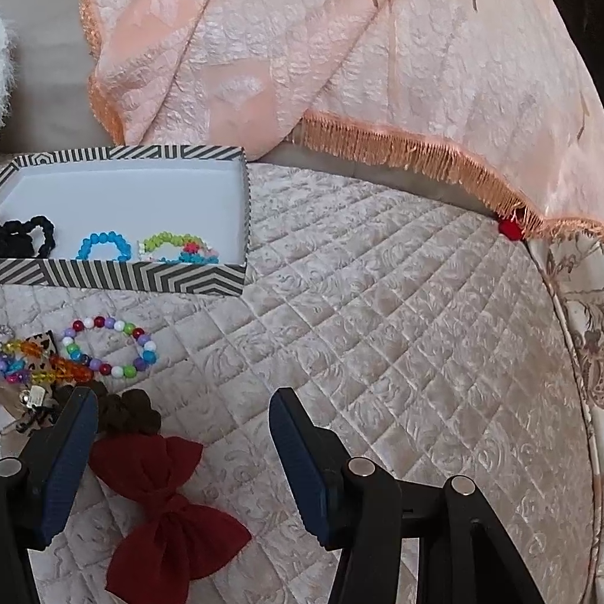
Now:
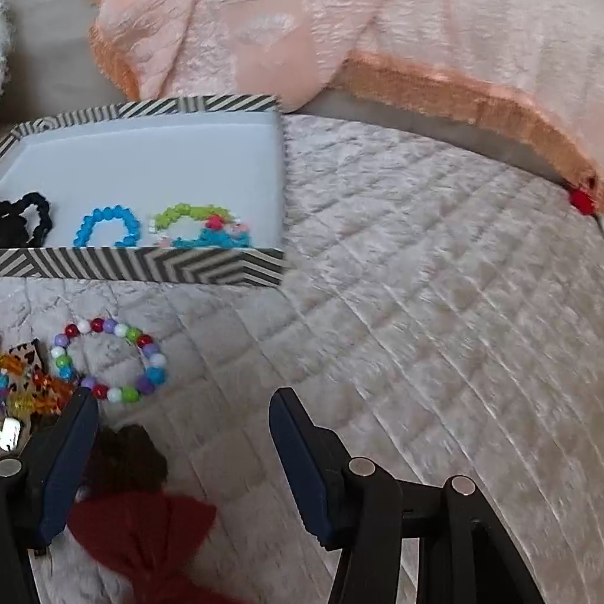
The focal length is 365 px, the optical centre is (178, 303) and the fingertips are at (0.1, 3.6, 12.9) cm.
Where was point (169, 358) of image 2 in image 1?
[158, 345]
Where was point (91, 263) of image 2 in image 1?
[94, 273]
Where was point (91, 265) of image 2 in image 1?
[95, 274]
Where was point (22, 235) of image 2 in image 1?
[29, 250]
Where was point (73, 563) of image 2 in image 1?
[86, 503]
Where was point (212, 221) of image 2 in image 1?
[189, 247]
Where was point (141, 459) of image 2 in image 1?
[143, 412]
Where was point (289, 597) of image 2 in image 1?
[263, 516]
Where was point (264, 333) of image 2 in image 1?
[230, 328]
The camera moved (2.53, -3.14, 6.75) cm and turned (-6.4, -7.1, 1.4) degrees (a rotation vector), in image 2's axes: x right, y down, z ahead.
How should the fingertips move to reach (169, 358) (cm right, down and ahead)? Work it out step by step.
In image 1: (158, 345)
Lens distortion: small
Without the rotation = (158, 345) rotated by (6.4, 7.1, -1.4) degrees = (204, 304)
Disparity in y = 304 − 358 = -54 px
Pixels from centre = 304 − 303 = 1 px
Depth = (focal length × move down − pixels from centre × move ahead) ÷ disparity = (365 × (-3.14) − 1 × 6.75) ÷ (-54) = (-1146.1 − 6.75) ÷ (-54) = -1152.85 ÷ (-54) = 21.3 cm
Right of the camera = (x − centre x) × depth ÷ focal length = (169 − 178) × 21.3 ÷ 365 = -0.5 cm
Down from the camera = (y − centre y) × depth ÷ focal length = (358 − 303) × 21.3 ÷ 365 = 3.2 cm
Offset = (right, down, depth) − fingertips = (-0.5, 3.2, 21.3) − (0.1, 3.6, 12.9) = (-0.6, -0.4, 8.4) cm
Is that point where the fingertips would close? no
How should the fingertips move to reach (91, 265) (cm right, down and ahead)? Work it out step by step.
In image 1: (95, 274)
Lens distortion: small
Without the rotation = (95, 274) rotated by (6.4, 7.1, -1.4) degrees = (139, 235)
Disparity in x = 139 − 91 = 48 px
Pixels from centre = 139 − 178 = -39 px
Depth = (focal length × move right − pixels from centre × move ahead) ÷ disparity = (365 × 2.53 − (-39) × 6.75) ÷ 48 = (923.45 − (-263.25)) ÷ 48 = 1186.7 ÷ 48 = 24.7 cm
Right of the camera = (x − centre x) × depth ÷ focal length = (91 − 178) × 24.7 ÷ 365 = -5.9 cm
Down from the camera = (y − centre y) × depth ÷ focal length = (265 − 303) × 24.7 ÷ 365 = -2.6 cm
Offset = (right, down, depth) − fingertips = (-5.9, -2.6, 24.7) − (0.1, 3.6, 12.9) = (-6.0, -6.2, 11.8) cm
Is that point where the fingertips would close? no
